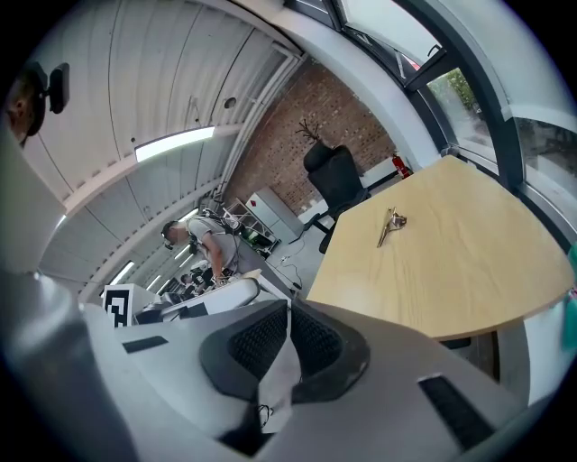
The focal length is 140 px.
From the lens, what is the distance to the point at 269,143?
2690 mm

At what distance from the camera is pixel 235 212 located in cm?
426.2

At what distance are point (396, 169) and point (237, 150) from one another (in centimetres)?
326.9

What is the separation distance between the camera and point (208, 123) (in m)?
1.840

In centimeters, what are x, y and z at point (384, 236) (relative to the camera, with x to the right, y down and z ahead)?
(29.3, 1.5, 36.9)

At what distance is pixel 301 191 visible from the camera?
10.353ft

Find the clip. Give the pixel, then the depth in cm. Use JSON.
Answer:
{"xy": [392, 224], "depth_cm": 36.4}

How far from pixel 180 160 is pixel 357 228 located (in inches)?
122.86

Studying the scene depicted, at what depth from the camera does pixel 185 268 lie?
426.3cm

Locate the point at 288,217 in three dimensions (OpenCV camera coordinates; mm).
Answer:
(-2, -349, 3384)

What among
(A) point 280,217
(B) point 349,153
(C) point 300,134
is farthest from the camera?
(A) point 280,217

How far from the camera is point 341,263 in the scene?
1.480ft

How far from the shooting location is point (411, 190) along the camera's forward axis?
1.312 feet

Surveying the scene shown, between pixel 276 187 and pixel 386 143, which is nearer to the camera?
pixel 386 143

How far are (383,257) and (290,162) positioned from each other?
2958 mm

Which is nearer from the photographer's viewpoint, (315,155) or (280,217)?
(315,155)

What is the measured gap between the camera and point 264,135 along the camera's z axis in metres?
2.616

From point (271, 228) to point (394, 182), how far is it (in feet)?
9.220
